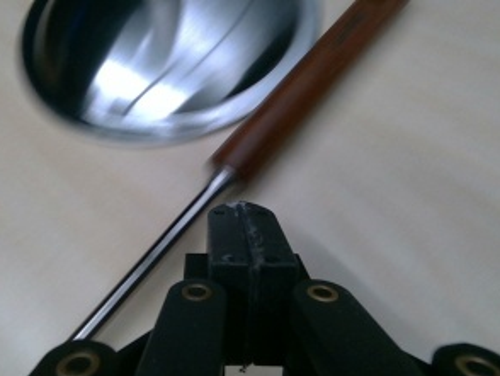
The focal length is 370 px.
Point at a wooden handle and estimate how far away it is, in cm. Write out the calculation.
Location: (262, 133)
Endpoints: (294, 68), (324, 96)
Span in the image = sqrt((324 - 294)^2 + (96 - 68)^2) = 41 px
True span ≈ 1.7 cm
Depth = focal length * true span / span in the image = 370 * 1.7 / 41 = 15.3 cm
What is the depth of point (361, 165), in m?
0.140
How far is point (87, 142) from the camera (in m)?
0.160
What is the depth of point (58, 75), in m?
0.174
